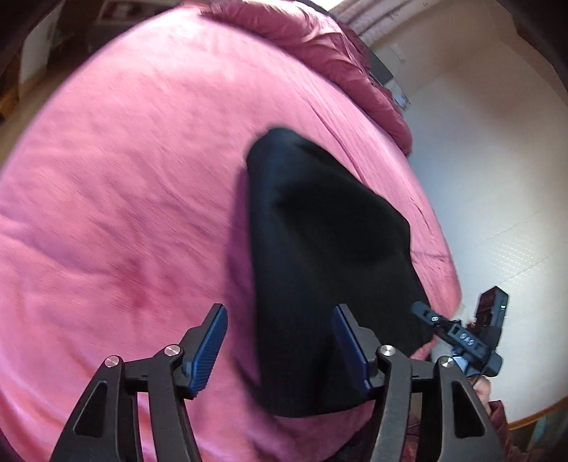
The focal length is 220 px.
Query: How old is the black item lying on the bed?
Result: Can't tell from the photo
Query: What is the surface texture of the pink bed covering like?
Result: Soft and wrinkled
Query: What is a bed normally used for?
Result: A bed is normally used for sleeping or resting.
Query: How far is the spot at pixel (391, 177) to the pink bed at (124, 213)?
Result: Around 29.2 inches
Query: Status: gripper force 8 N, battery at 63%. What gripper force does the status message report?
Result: The status message reports a gripper force of 8 N.
